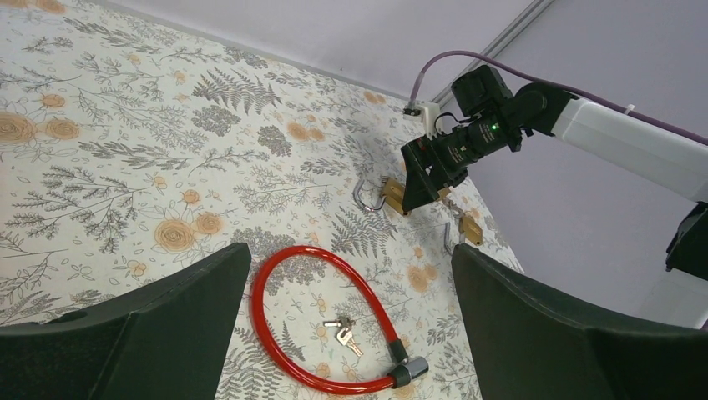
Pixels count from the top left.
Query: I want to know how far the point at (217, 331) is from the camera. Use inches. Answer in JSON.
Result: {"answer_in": 4.6}
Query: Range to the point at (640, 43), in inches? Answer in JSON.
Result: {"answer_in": 28.4}
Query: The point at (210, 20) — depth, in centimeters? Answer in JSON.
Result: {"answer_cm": 60.0}
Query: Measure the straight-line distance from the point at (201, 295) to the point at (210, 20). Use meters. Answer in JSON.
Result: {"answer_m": 0.631}
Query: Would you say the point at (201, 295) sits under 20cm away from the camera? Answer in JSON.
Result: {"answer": true}
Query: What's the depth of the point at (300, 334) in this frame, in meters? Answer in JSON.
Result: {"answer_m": 0.408}
